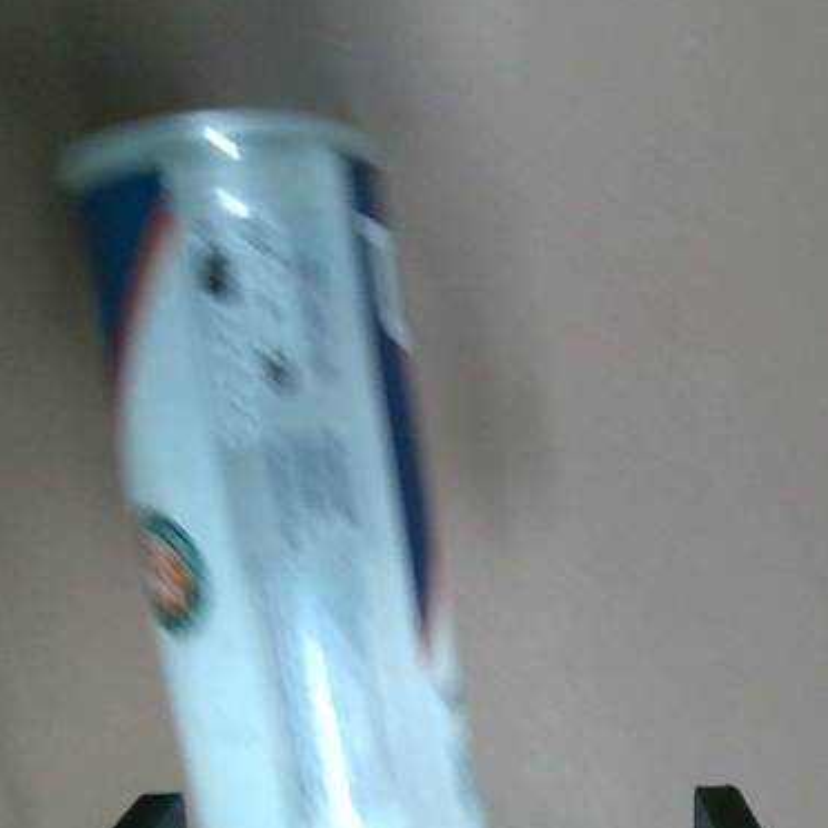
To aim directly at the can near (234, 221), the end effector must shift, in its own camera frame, up.
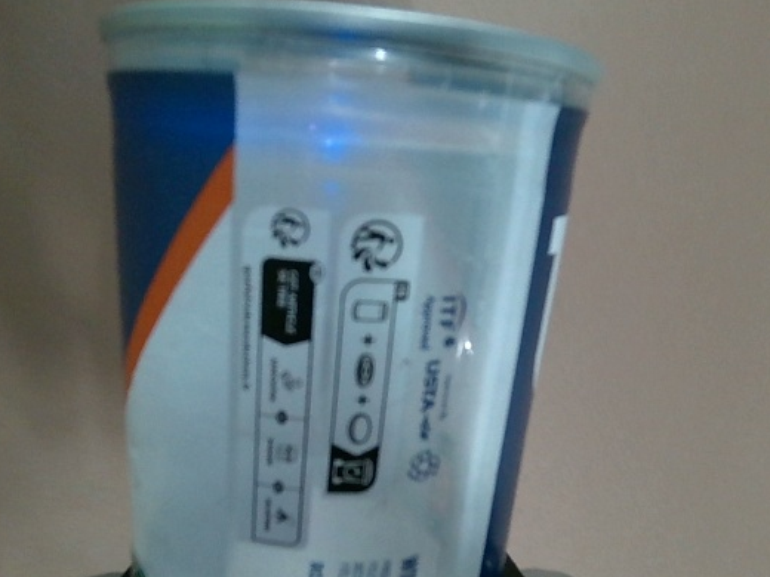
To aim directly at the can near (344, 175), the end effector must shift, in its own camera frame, up.
